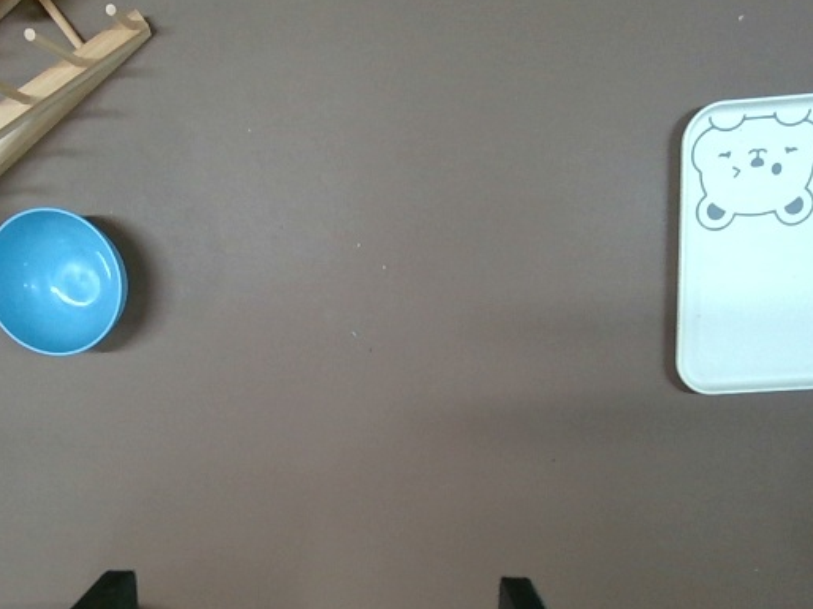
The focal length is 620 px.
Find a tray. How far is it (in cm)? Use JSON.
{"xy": [769, 174], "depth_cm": 55.6}
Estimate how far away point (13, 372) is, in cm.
63.6
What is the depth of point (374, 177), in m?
0.58
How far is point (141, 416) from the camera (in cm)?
63.6
